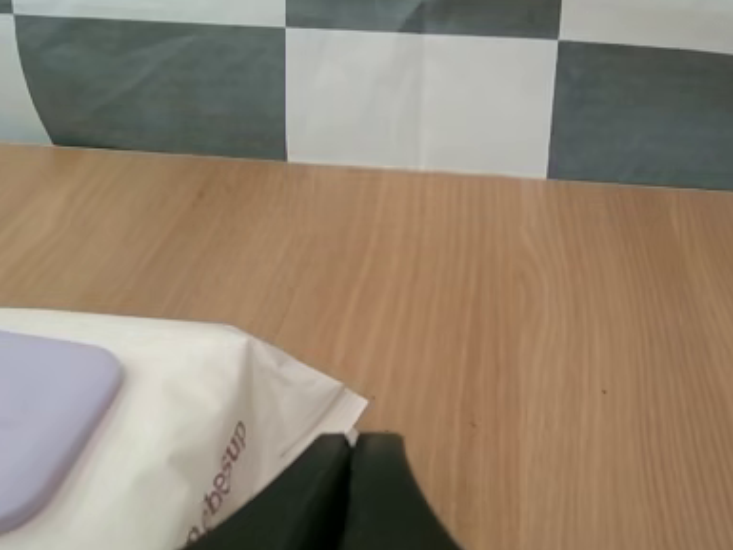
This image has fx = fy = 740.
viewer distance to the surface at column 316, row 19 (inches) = 17
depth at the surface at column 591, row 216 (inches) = 16
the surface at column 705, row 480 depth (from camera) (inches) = 10
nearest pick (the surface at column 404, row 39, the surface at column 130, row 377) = surface at column 130, row 377
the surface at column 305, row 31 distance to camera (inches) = 17
